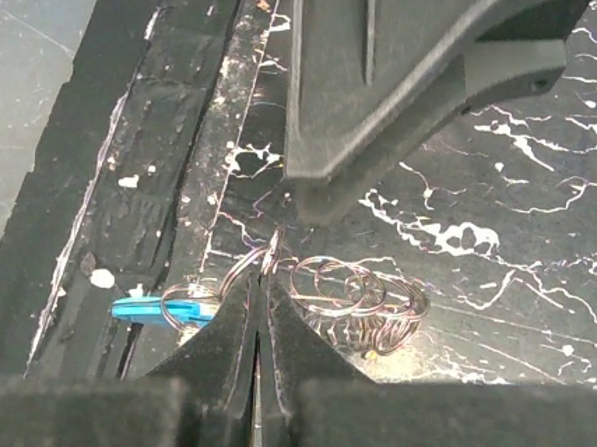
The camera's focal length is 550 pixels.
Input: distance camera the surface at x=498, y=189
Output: Looks like 41 cm.
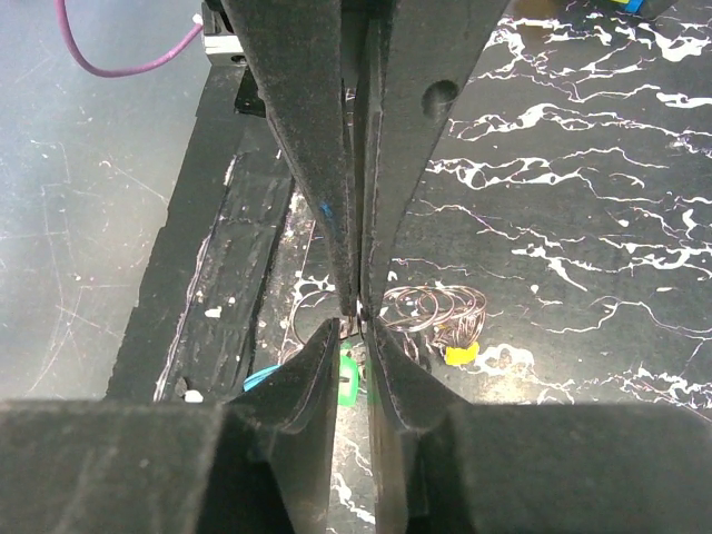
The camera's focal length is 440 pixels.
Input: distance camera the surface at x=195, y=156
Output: Looks like 44 cm.
